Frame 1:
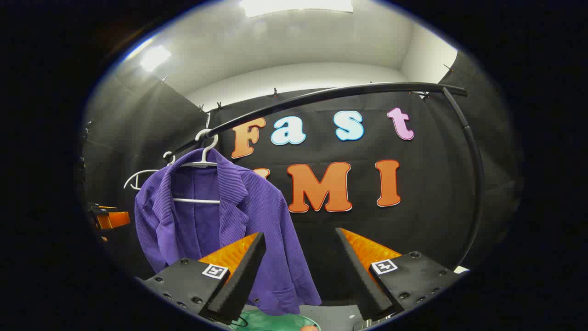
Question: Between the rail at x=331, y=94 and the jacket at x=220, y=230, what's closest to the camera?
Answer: rail

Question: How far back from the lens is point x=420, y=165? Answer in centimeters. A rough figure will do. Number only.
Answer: 68

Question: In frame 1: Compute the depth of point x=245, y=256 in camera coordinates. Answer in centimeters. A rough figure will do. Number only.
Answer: 9

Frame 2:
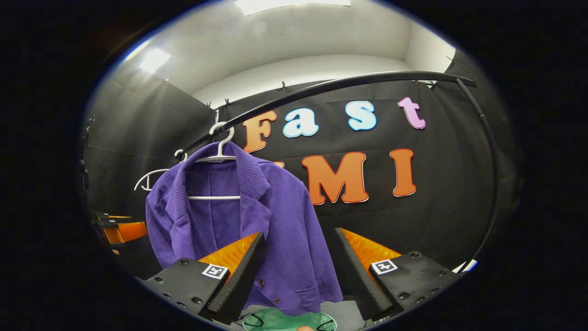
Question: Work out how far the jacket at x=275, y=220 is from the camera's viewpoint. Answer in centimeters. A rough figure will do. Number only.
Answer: 32

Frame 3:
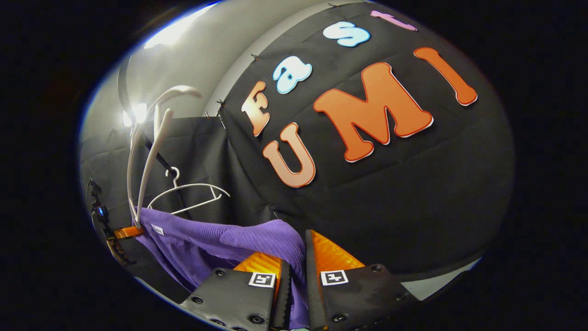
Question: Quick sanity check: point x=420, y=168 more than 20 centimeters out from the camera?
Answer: Yes

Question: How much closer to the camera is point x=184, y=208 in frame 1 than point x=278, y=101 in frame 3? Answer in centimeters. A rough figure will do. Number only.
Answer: 38

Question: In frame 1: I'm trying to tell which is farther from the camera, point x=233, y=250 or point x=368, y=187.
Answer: point x=368, y=187

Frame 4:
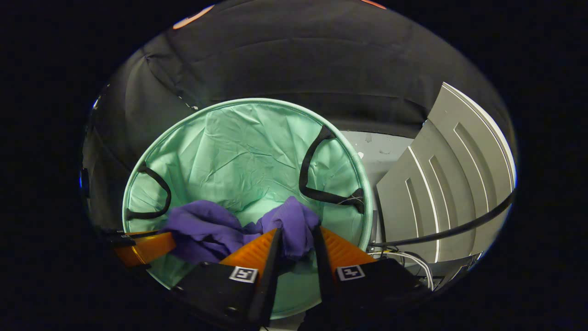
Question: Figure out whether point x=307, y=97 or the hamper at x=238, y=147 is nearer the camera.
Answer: hamper at x=238, y=147

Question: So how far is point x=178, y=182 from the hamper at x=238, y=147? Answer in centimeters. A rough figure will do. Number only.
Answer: 19

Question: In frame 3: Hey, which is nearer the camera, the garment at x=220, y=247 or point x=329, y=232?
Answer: garment at x=220, y=247

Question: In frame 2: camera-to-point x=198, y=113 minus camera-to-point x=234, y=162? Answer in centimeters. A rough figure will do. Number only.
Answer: 62

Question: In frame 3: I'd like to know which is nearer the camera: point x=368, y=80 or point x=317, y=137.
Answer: point x=368, y=80

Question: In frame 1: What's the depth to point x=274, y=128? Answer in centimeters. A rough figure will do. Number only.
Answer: 100

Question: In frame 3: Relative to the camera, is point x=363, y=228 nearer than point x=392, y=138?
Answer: No

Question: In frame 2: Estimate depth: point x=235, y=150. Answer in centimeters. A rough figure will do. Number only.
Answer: 31

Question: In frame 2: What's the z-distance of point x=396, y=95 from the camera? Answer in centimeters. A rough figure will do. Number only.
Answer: 76

